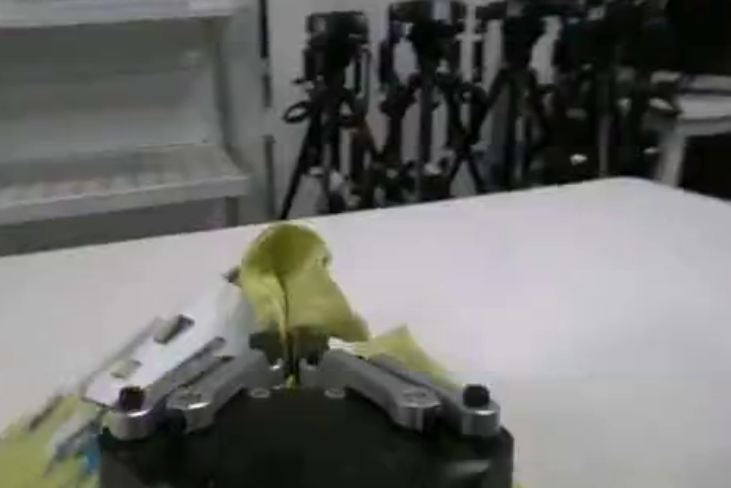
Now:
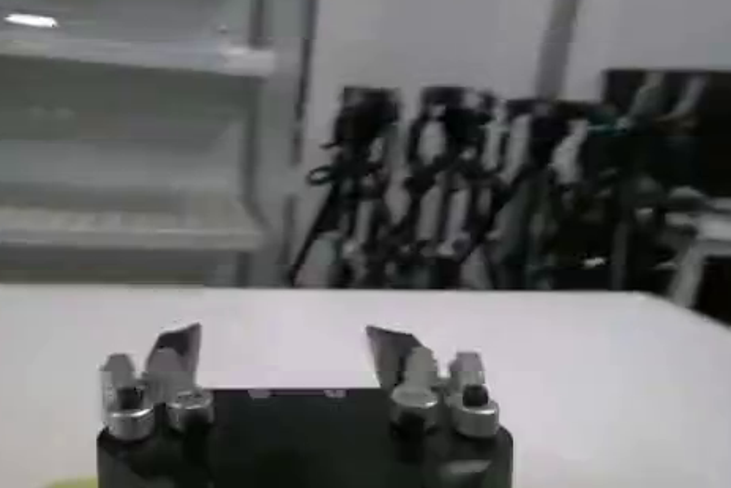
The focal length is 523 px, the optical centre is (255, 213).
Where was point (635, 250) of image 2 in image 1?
[617, 141]
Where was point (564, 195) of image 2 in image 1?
[544, 96]
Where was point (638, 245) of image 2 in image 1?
[620, 136]
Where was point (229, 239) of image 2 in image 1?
[214, 187]
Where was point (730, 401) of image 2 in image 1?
[713, 267]
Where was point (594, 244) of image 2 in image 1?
[579, 140]
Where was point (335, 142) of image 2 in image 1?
[306, 77]
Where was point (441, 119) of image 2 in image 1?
[410, 36]
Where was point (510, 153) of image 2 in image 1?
[486, 61]
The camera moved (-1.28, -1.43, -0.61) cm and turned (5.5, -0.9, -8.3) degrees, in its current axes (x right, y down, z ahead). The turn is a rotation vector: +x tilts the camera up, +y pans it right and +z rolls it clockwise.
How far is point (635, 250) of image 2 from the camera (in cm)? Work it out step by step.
In image 1: (617, 141)
Lens distortion: small
Corrected for the turn = (617, 141) rotated by (-5.5, 0.9, 8.3) degrees = (631, 245)
Parallax in y = 245 - 250 = -5 px, too small to triangulate
Depth by eye ≈ 139.0 cm
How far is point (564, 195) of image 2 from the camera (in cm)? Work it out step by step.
In image 1: (544, 96)
Lens distortion: small
Corrected for the turn = (544, 96) rotated by (-5.5, 0.9, 8.3) degrees = (561, 190)
Parallax in y = 190 - 195 = -5 px, too small to triangulate
Depth by eye ≈ 143.1 cm
